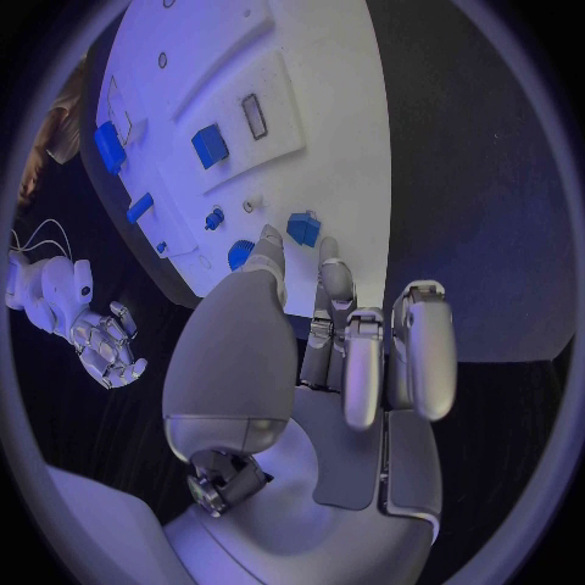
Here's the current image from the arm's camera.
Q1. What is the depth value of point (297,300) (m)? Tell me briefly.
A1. Point (297,300) lies at roughly 0.211 metres from the camera.

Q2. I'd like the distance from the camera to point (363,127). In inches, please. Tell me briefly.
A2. Relative to the camera, point (363,127) sits at a depth of 3.0 inches.

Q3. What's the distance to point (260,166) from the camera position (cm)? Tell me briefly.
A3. From the lens, point (260,166) is about 11.5 centimetres away.

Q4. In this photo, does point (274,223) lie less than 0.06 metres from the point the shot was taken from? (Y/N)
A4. N

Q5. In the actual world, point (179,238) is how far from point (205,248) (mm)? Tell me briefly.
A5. The Euclidean distance from point (179,238) to point (205,248) measures 40 millimetres.

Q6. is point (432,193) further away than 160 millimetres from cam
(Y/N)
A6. N

